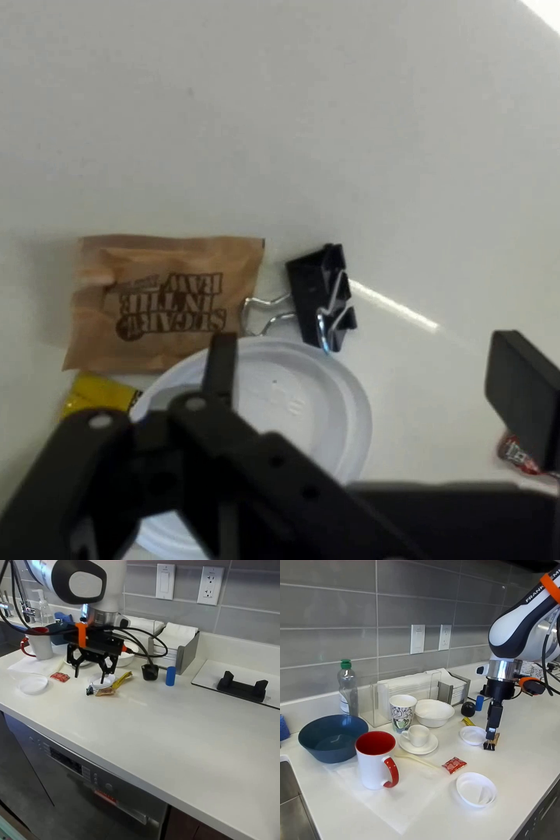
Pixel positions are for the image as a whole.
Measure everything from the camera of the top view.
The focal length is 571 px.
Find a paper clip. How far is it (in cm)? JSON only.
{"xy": [308, 292], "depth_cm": 19.1}
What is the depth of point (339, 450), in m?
0.210
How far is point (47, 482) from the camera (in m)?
0.095
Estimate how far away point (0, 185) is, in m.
0.164
